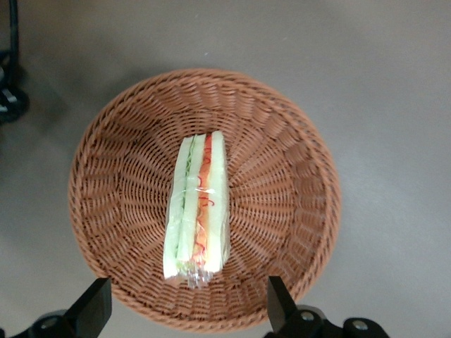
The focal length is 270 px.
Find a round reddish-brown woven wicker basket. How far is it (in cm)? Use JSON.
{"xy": [282, 148], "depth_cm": 31.5}
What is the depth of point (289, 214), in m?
0.33
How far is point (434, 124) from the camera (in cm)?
31.6
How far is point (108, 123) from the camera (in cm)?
27.7
